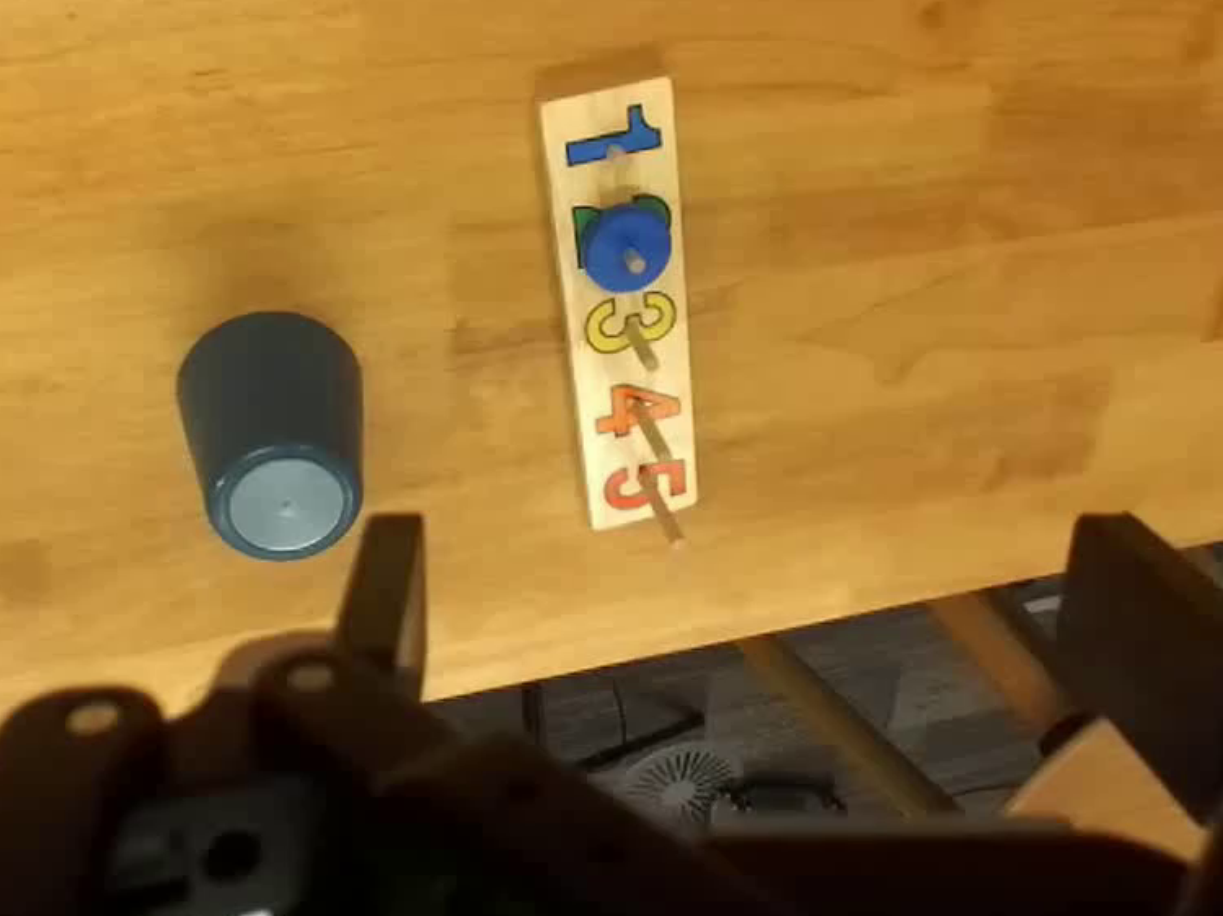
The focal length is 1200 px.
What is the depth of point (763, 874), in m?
0.088
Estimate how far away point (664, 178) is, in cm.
49.0
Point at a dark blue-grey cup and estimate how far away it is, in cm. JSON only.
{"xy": [274, 403], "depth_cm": 45.1}
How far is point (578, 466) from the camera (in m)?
0.565
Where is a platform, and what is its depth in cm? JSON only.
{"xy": [609, 365], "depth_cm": 53.3}
